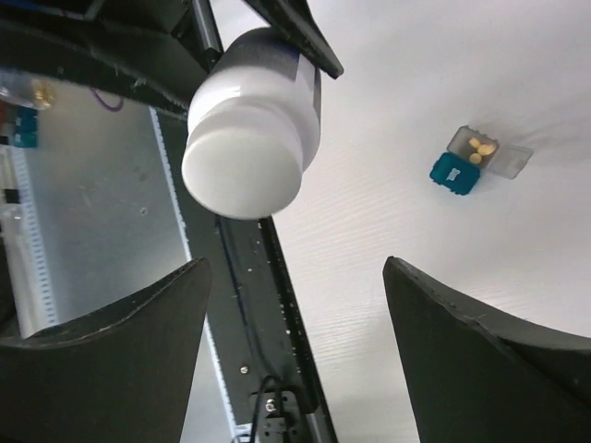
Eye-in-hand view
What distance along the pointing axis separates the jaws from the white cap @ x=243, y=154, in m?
About 0.006 metres.
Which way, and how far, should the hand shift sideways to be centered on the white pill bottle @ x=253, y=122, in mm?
Left: 13 millimetres.
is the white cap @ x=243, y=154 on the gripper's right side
No.
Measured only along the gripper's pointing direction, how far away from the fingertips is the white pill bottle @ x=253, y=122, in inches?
About 0.4 inches.
